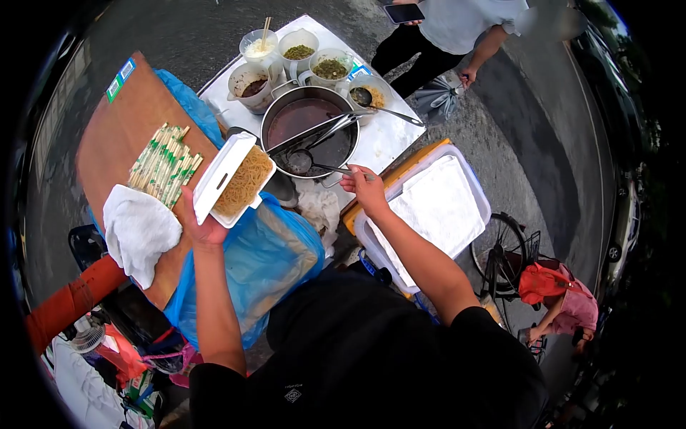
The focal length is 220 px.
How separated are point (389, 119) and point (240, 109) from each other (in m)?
0.588

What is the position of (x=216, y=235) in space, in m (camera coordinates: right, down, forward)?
(-0.253, 0.029, 0.375)

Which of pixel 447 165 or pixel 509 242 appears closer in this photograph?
pixel 447 165

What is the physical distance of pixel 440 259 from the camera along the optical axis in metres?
0.423

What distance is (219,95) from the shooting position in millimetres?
667

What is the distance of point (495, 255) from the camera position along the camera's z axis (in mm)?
1419

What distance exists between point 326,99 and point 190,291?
74.7 cm

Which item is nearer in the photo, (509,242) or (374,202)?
(374,202)

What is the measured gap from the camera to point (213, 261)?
37.3 centimetres

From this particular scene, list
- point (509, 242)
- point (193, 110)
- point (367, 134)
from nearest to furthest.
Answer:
point (193, 110), point (367, 134), point (509, 242)

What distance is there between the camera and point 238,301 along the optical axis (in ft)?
1.745

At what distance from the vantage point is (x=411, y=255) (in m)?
0.454

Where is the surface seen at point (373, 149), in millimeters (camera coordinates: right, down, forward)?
(103, -273, 816)

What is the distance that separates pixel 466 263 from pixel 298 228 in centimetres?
183.0

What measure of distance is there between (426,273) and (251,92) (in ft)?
2.600

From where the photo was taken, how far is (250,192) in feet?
1.205

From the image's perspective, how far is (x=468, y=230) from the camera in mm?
757

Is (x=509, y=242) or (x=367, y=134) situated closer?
(x=367, y=134)

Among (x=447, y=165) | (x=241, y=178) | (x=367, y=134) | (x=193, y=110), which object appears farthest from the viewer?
(x=367, y=134)

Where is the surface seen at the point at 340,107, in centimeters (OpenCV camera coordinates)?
(-2.2, -39.7, 70.4)

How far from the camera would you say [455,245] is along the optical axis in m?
0.755

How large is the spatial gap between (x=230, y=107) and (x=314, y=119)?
1.138 feet

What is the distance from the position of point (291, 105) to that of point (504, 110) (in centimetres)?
221.3
